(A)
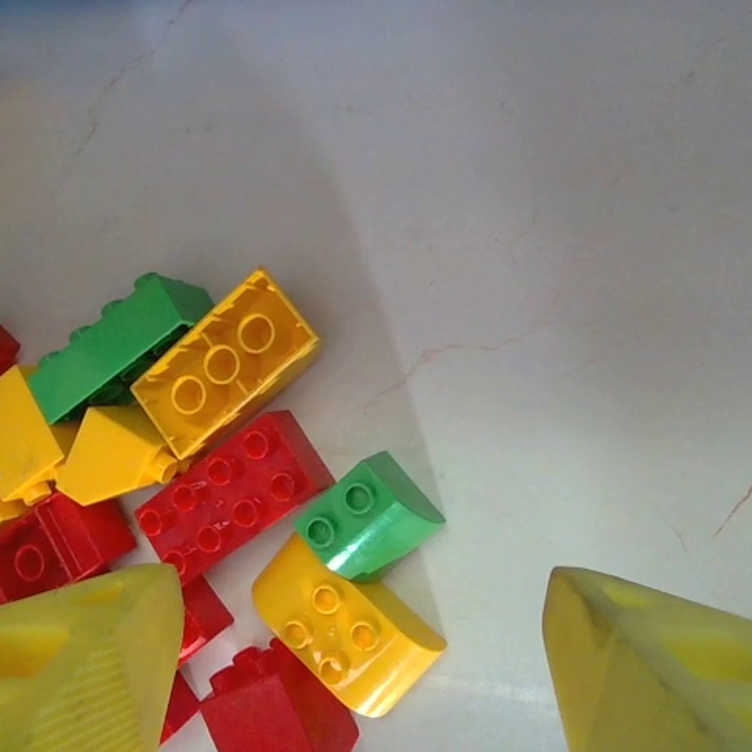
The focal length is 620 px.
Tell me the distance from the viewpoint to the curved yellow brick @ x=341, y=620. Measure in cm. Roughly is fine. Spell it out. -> Nineteen centimetres
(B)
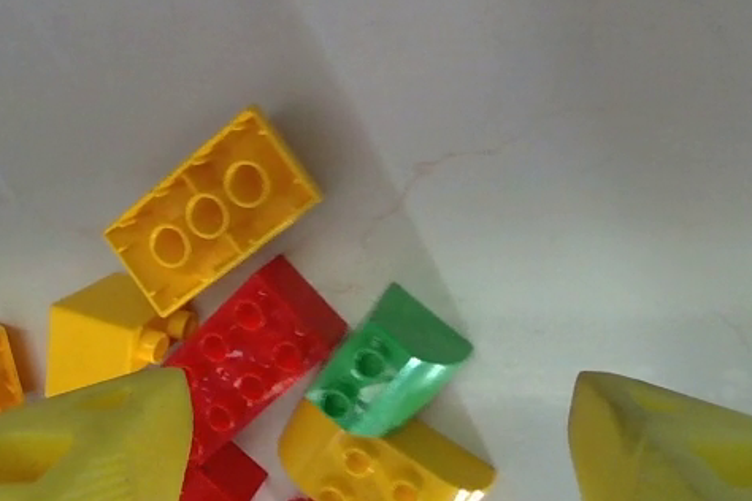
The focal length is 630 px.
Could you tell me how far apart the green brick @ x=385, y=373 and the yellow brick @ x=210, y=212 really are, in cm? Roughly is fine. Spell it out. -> Seven centimetres
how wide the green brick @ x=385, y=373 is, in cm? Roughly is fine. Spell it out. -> Four centimetres
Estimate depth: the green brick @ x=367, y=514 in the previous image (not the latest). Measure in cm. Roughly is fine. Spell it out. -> Eighteen centimetres
